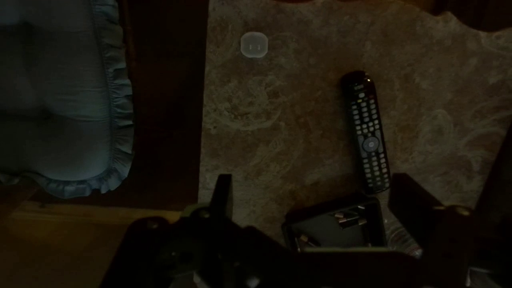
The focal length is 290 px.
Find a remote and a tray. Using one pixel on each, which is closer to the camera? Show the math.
Remote: at (368, 132), depth ≈ 45.0 cm
Tray: at (377, 216), depth ≈ 50.0 cm
Depths: 45.0 < 50.0
Answer: remote
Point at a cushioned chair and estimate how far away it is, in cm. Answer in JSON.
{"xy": [64, 100], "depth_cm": 57.3}
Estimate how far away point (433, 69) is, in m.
0.466
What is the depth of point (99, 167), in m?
0.617
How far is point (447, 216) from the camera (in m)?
0.113
